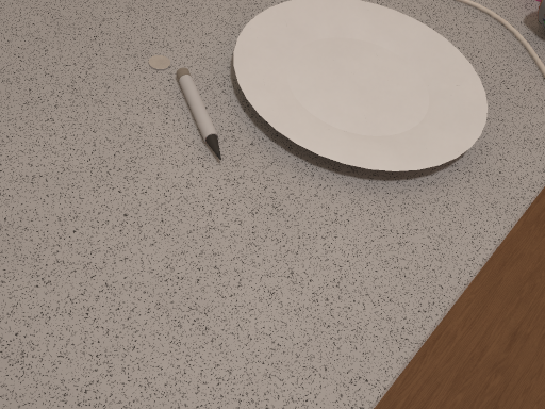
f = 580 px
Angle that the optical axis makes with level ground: 51°
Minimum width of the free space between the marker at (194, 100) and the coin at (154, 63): 13 mm
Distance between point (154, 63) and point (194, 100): 64 mm
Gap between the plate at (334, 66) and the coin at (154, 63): 56 mm
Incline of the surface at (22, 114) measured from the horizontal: 0°
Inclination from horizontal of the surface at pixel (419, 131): 19°
